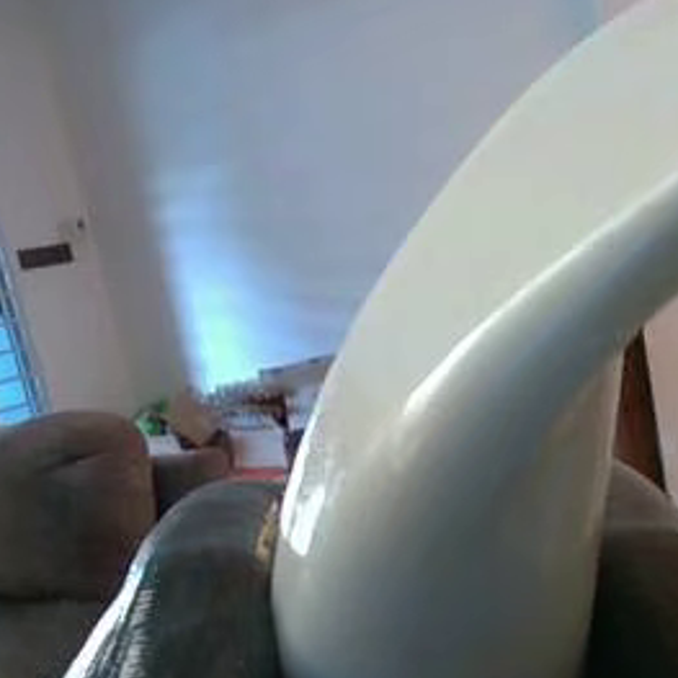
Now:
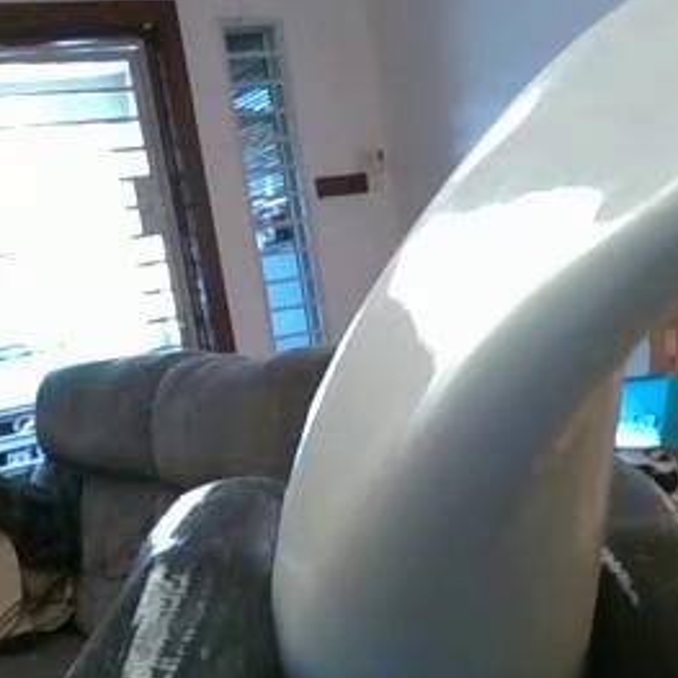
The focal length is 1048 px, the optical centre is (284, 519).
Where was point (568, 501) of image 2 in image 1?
on the gripper
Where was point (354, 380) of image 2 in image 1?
moved
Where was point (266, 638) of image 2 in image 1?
on the gripper
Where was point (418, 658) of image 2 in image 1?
on the gripper
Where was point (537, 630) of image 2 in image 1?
on the gripper
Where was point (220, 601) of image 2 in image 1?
on the gripper
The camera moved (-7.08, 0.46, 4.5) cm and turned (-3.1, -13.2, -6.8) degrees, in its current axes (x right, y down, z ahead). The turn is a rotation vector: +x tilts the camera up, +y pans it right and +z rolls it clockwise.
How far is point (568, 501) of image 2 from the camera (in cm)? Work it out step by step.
In image 1: it moves with the camera, so can't triangulate
Depth by eye ≈ 5.9 cm
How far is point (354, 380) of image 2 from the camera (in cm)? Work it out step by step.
In image 1: it moved, so can't triangulate
Depth by eye ≈ 6.6 cm
